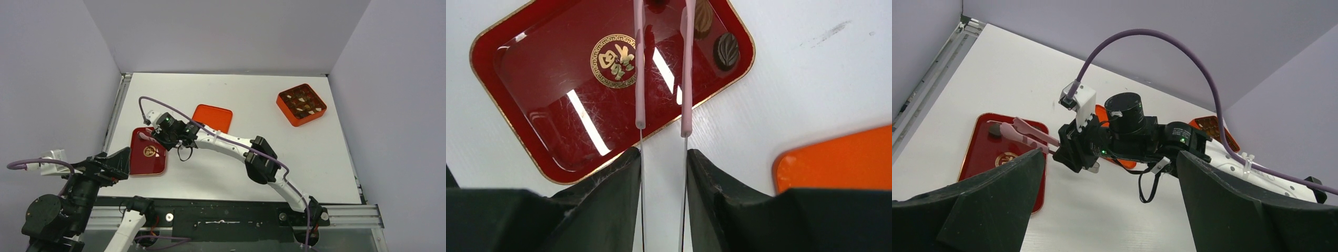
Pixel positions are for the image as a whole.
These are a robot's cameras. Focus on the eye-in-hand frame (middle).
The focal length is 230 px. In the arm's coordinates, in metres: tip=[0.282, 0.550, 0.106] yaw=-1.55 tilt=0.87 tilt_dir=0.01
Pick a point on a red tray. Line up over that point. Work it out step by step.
Red tray: pixel (541, 79)
Where the gripper would land: (663, 142)
Gap right in the image ≈ -0.126 m
Gap up in the image ≈ 0.064 m
Image right, in the arm's axes = (cos(yaw), sin(yaw)) = (cos(-1.55), sin(-1.55)) = (0.021, -1.000)
Image up, in the arm's axes = (-sin(yaw), cos(yaw)) = (1.000, 0.021)
Move = gap right × image right + gap up × image up = -0.126 × (0.021, -1.000) + 0.064 × (1.000, 0.021) = (0.061, 0.127) m
New position = tip + move = (0.282, 0.550) + (0.061, 0.127) = (0.343, 0.677) m
Length of the move = √(0.061² + 0.127²) = 0.141 m
Lined up already (within 0.02 m)? 0.141 ≥ 0.02, so no
